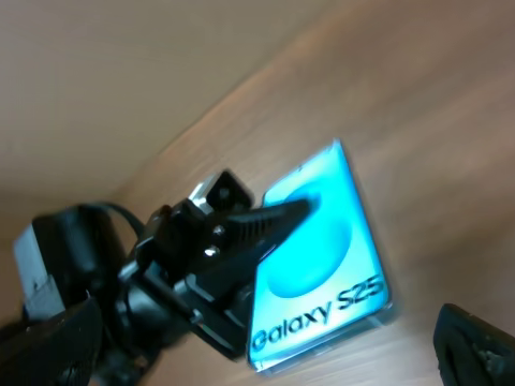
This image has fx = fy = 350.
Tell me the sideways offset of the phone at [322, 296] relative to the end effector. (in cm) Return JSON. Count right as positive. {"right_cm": 2.3}
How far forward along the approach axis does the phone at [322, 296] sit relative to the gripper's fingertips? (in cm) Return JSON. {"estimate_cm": 4.3}
